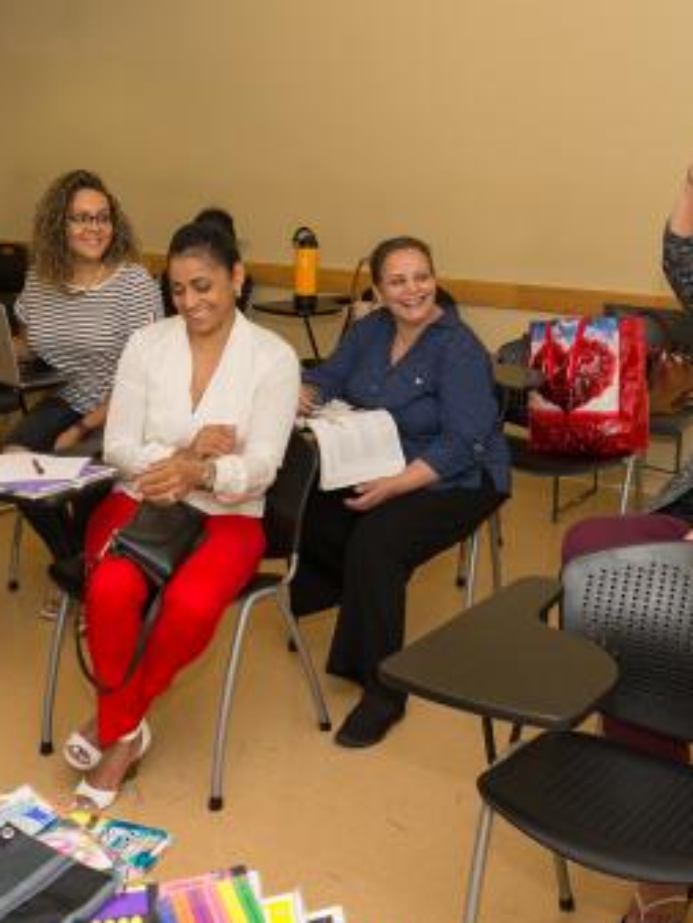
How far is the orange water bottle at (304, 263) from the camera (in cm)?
589.1
